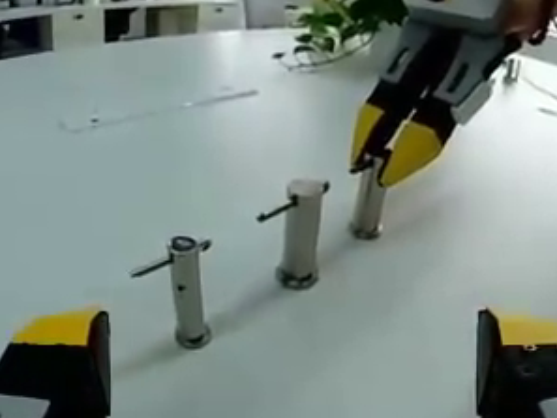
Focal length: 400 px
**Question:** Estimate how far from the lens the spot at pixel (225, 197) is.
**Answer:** 32 centimeters.

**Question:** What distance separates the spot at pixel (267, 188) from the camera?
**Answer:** 34 centimeters.

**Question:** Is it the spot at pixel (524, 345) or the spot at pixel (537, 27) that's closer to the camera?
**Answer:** The spot at pixel (524, 345).

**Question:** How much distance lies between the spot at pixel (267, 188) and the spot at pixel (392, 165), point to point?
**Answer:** 12 centimeters.

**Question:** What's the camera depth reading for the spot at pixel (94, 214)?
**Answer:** 28 centimeters.

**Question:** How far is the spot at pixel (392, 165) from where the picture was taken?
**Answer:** 25 centimeters.

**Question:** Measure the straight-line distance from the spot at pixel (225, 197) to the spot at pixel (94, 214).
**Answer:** 11 centimeters.

